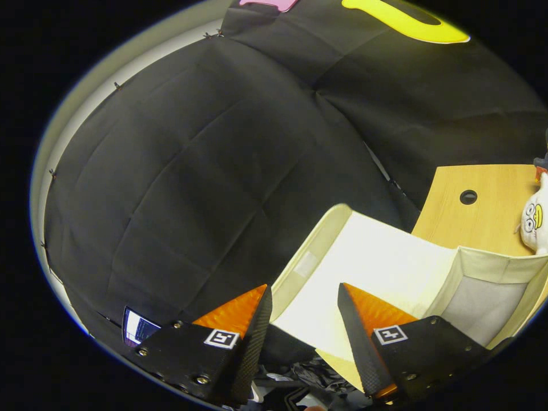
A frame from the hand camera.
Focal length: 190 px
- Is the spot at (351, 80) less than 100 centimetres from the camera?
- yes
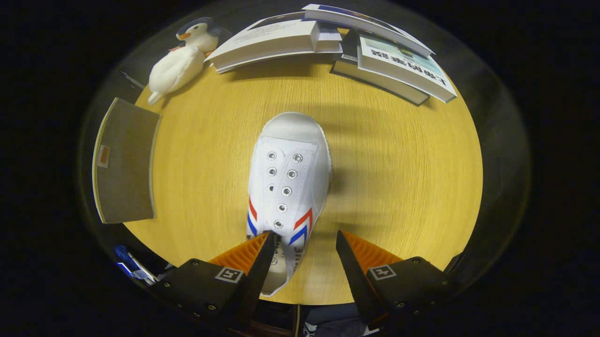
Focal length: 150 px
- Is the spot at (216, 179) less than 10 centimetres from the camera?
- no
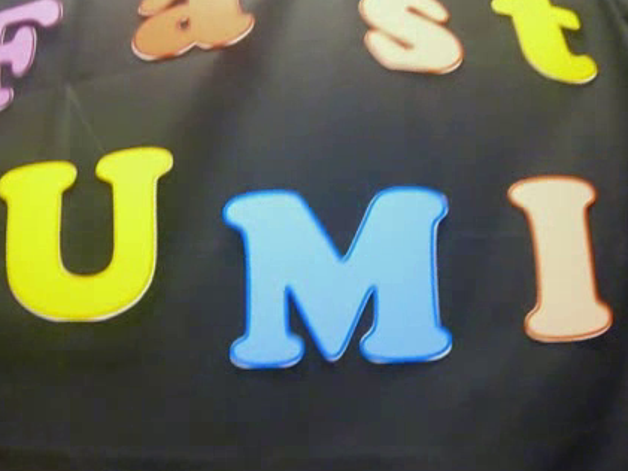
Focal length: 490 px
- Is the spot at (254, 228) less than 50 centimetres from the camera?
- no
